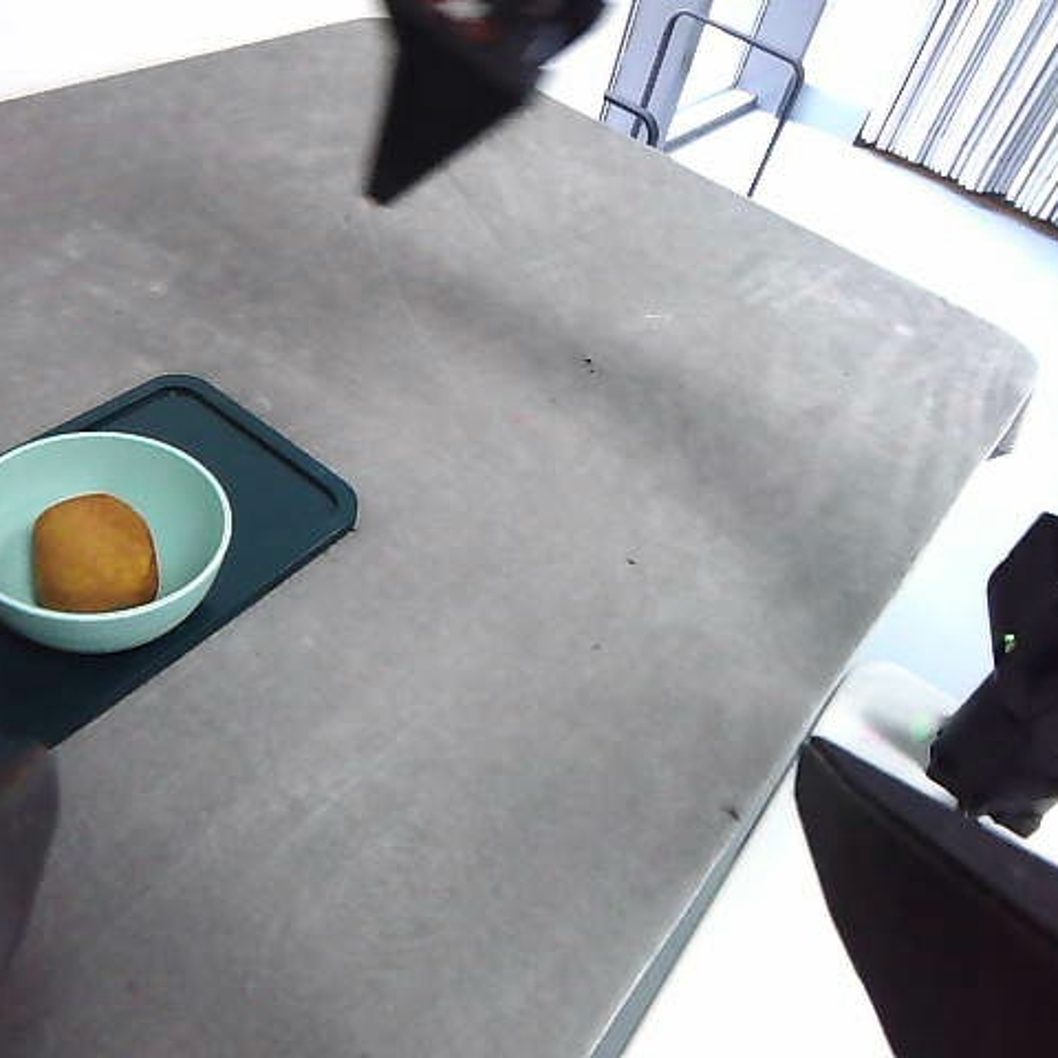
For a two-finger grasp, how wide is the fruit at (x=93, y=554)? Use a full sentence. Edge to edge, the fruit at (x=93, y=554) spans 56 mm.
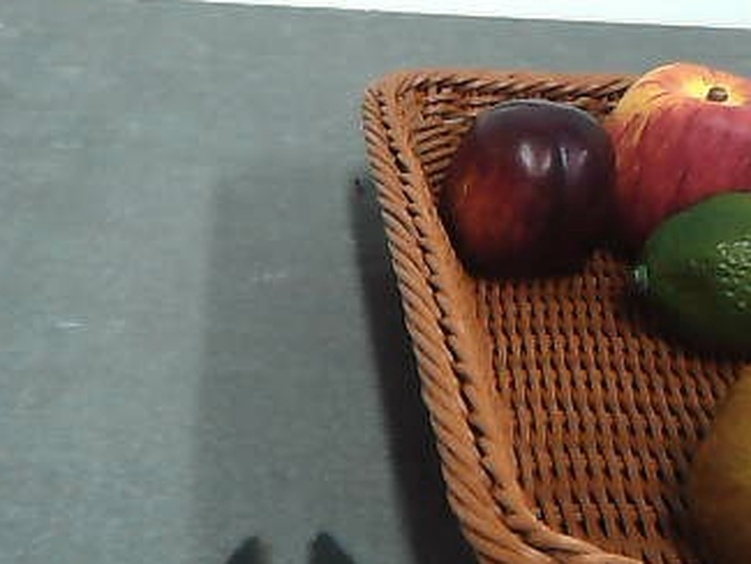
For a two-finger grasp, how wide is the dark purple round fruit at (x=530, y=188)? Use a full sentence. Edge to edge, the dark purple round fruit at (x=530, y=188) spans 60 mm.
